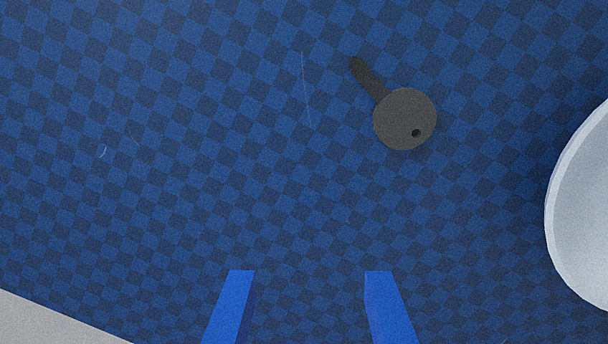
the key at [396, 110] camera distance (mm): 150
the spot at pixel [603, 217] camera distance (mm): 161
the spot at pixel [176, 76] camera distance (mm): 152
